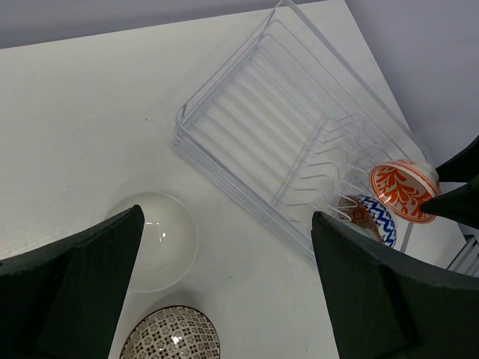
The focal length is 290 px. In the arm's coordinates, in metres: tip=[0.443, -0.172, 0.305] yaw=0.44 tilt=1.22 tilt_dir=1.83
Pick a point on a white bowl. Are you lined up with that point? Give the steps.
White bowl: pixel (168, 246)
Spot straight below the gripper: (142, 249)
Gap right in the picture ~ 0.031 m
Gap up in the picture ~ 0.004 m
Picture right, in the arm's axes = (cos(yaw), sin(yaw)) = (cos(0.44), sin(0.44)) = (0.905, 0.426)
Picture up, in the arm's axes = (-sin(yaw), cos(yaw)) = (-0.426, 0.905)
Move = gap right * picture right + gap up * picture up = 0.031 * (0.905, 0.426) + 0.004 * (-0.426, 0.905) = (0.026, 0.017) m
Target = tip + move = (0.443, -0.172) + (0.026, 0.017) = (0.469, -0.155) m
Distance to move = sqrt(0.026**2 + 0.017**2) = 0.031 m
Lined up (within 0.02 m)? 0.031 >= 0.02, so no
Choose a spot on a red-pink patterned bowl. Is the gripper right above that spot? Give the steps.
Red-pink patterned bowl: pixel (403, 183)
Spot straight below the gripper: (142, 249)
Gap right in the picture ~ 0.346 m
Gap up in the picture ~ 0.101 m
Picture right, in the arm's axes = (cos(yaw), sin(yaw)) = (cos(0.44), sin(0.44)) = (0.905, 0.426)
Picture up, in the arm's axes = (-sin(yaw), cos(yaw)) = (-0.426, 0.905)
Move = gap right * picture right + gap up * picture up = 0.346 * (0.905, 0.426) + 0.101 * (-0.426, 0.905) = (0.270, 0.239) m
Target = tip + move = (0.443, -0.172) + (0.270, 0.239) = (0.713, 0.067) m
Distance to move = sqrt(0.270**2 + 0.239**2) = 0.361 m
Lined up (within 0.02 m)? 0.361 >= 0.02, so no
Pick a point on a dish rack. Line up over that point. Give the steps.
Dish rack: pixel (285, 129)
Spot straight below the gripper: (142, 249)
Gap right in the picture ~ 0.236 m
Gap up in the picture ~ 0.231 m
Picture right, in the arm's axes = (cos(yaw), sin(yaw)) = (cos(0.44), sin(0.44)) = (0.905, 0.426)
Picture up, in the arm's axes = (-sin(yaw), cos(yaw)) = (-0.426, 0.905)
Move = gap right * picture right + gap up * picture up = 0.236 * (0.905, 0.426) + 0.231 * (-0.426, 0.905) = (0.115, 0.310) m
Target = tip + move = (0.443, -0.172) + (0.115, 0.310) = (0.558, 0.138) m
Distance to move = sqrt(0.115**2 + 0.310**2) = 0.331 m
Lined up already (within 0.02 m)? 0.331 >= 0.02, so no
